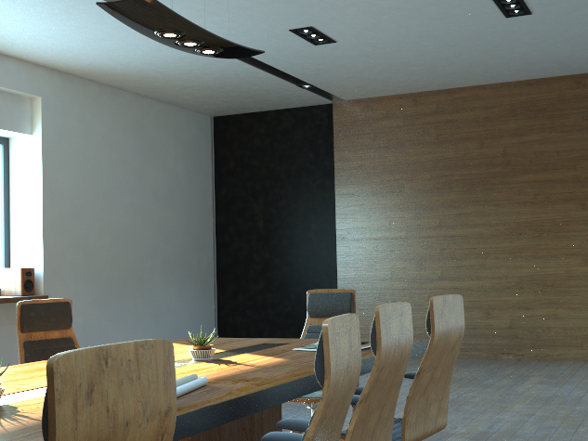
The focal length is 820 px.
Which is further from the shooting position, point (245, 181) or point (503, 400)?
point (245, 181)

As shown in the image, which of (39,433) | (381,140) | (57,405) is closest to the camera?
(57,405)

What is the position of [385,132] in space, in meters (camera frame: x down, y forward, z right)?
(-1.25, 11.67, 1.31)

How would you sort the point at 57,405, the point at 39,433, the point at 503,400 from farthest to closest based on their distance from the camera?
the point at 503,400 → the point at 39,433 → the point at 57,405

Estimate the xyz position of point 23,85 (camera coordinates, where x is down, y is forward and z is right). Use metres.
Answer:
(-1.52, 9.49, -3.05)

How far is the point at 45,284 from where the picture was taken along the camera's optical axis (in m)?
9.62

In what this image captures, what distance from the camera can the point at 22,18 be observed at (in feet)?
26.0

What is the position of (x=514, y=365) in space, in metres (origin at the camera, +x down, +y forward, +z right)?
(1.82, 10.17, 2.76)

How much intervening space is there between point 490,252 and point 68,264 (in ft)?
17.8

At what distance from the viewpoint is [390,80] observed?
10.7 m

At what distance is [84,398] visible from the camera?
1679 millimetres

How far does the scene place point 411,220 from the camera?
11.4 metres

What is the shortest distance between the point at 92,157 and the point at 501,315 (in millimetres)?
5680

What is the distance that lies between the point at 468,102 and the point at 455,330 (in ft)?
24.5

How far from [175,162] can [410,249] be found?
364 cm

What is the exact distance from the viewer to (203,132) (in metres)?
12.9

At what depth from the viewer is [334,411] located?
2.59 m

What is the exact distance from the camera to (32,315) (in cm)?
537

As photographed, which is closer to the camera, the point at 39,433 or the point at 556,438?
the point at 39,433

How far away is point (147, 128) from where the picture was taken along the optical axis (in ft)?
37.8

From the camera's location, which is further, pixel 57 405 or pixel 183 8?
pixel 183 8

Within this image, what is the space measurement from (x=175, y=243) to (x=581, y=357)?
582 cm

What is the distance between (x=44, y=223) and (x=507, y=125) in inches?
237
